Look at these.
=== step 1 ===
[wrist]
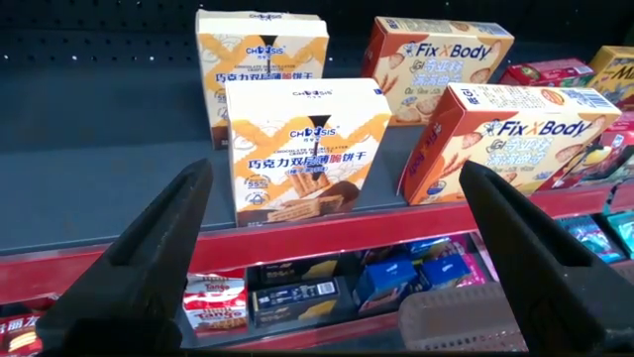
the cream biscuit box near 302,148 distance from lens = 0.24 m
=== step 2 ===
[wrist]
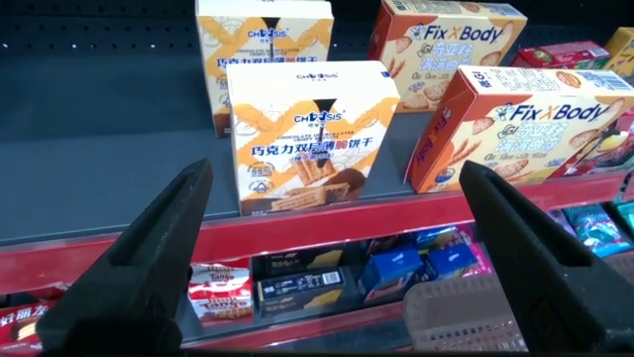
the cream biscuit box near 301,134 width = 0.12 m
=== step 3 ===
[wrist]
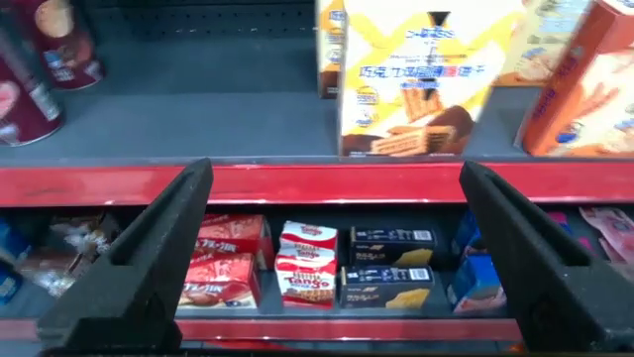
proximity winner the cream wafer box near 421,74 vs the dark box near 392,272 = the cream wafer box
